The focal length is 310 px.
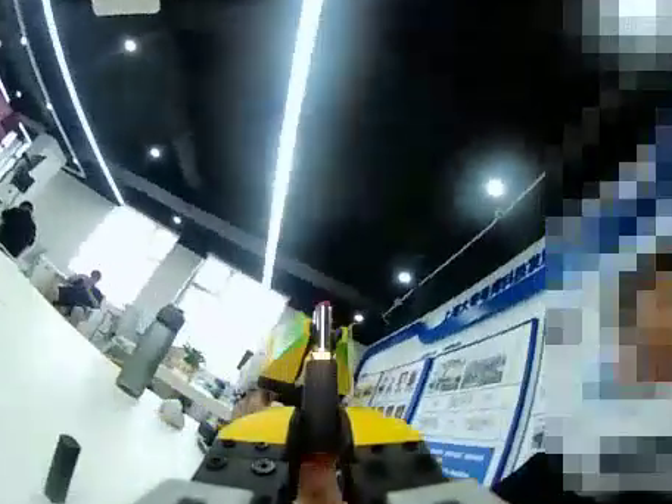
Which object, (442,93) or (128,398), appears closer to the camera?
(128,398)

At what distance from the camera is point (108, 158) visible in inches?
152.46

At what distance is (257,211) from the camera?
11.888ft

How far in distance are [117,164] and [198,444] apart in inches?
197.98

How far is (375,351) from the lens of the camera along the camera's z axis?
4.27 m

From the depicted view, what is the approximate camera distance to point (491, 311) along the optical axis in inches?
85.16

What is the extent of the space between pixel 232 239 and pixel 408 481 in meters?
4.23

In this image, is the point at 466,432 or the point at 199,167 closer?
the point at 466,432

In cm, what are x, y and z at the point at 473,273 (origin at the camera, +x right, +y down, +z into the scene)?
(135.4, 20.1, 283.8)

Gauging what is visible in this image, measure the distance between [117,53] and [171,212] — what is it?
8.743ft

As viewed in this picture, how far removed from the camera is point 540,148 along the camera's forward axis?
1713 millimetres

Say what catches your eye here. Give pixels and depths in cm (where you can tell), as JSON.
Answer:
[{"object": "small dark cylinder", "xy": [62, 469]}, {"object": "grey bottle", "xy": [152, 350], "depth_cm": 57.7}]

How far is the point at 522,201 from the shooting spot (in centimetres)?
206.1

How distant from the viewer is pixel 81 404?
0.27 m

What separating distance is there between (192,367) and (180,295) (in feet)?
7.12

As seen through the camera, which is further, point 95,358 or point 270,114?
point 270,114

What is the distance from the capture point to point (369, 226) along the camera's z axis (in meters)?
3.08

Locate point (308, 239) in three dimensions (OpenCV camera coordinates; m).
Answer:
(-0.318, -0.146, 3.625)
